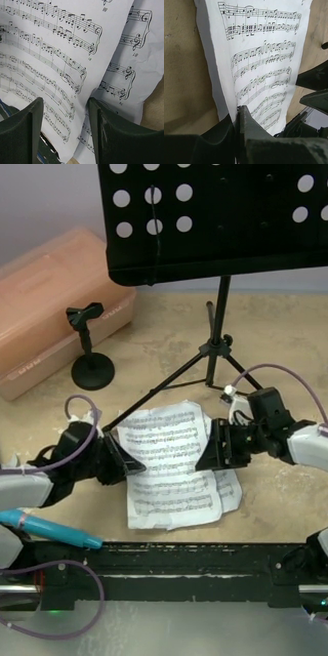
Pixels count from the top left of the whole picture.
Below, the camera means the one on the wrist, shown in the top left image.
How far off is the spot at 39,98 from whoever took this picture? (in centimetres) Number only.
13.5
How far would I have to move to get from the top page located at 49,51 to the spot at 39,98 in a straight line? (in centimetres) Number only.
6.6
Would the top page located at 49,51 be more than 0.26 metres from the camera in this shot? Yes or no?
no
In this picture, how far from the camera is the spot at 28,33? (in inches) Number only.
7.3
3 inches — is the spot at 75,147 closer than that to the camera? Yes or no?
no
